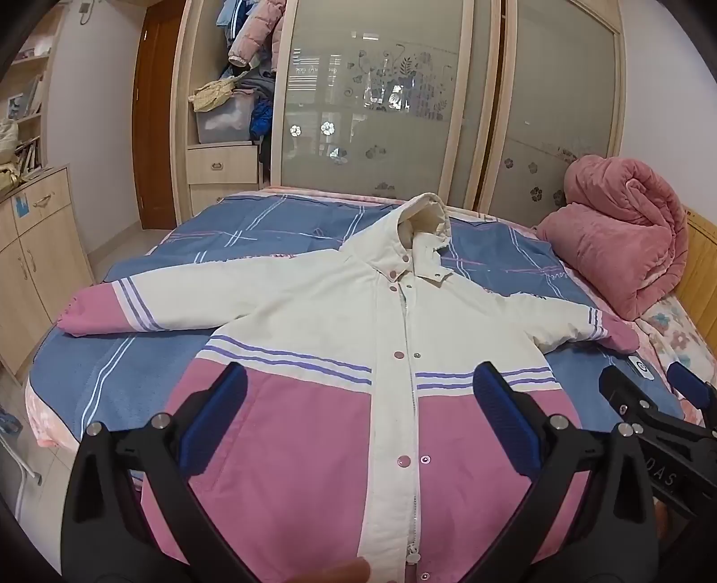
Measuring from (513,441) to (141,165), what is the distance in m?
2.544

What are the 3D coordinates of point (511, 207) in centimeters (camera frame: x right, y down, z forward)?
(78.4, -40.1, 122.7)

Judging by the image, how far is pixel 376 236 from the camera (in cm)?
59.2

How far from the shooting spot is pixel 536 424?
0.218 feet

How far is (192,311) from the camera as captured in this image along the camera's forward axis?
36.3 cm

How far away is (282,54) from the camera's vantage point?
0.852m

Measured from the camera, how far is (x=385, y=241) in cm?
58.5

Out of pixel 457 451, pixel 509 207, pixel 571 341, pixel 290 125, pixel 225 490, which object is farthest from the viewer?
pixel 509 207

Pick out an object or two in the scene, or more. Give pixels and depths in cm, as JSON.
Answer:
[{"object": "jacket", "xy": [314, 341], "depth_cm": 38.5}, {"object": "blue plaid bed", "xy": [148, 372], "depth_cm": 28.7}]

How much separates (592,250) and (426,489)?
0.940 metres

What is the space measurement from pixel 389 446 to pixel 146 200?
246.0 cm

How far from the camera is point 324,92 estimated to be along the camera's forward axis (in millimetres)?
973

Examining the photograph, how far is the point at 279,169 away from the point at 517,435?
131.0 centimetres

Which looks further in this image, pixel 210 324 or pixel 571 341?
pixel 571 341

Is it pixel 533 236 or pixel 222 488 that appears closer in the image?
pixel 222 488

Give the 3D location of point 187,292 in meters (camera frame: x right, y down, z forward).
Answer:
(-0.284, 0.010, 0.395)

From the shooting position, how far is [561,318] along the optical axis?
0.449m

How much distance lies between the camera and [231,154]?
1164 millimetres
